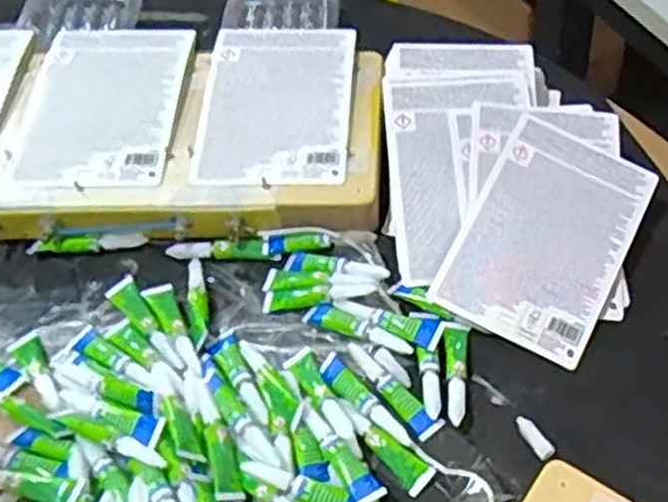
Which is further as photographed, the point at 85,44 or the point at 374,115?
the point at 85,44

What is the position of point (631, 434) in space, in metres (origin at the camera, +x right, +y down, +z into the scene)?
(0.195, 0.121, 0.494)

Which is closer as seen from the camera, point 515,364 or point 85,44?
point 515,364

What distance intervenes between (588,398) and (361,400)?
152 millimetres

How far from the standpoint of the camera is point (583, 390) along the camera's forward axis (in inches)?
20.24

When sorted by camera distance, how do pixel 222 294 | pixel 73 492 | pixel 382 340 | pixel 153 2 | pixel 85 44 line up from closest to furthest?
pixel 73 492
pixel 382 340
pixel 222 294
pixel 85 44
pixel 153 2

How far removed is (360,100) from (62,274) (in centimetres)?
25.8

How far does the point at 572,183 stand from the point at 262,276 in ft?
0.78

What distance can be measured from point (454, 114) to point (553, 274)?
0.15 metres

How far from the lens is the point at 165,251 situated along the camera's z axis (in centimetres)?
61.9

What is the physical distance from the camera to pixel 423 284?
0.57 m

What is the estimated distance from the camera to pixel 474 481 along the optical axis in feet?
1.58

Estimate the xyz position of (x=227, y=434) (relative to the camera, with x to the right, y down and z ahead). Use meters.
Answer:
(-0.064, 0.115, 0.508)

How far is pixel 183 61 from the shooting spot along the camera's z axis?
682 millimetres

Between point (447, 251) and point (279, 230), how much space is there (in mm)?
126

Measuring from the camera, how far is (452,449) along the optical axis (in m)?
0.50

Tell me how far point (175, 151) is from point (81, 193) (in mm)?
73

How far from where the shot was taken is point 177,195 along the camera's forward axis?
60.9 centimetres

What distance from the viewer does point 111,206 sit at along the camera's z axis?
61.1 centimetres

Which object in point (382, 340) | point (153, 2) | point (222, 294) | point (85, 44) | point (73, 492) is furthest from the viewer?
point (153, 2)

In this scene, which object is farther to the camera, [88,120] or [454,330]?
[88,120]

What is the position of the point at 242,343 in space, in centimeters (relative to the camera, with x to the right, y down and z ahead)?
(-6.0, 6.4, 56.1)

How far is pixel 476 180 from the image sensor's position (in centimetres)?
58.3
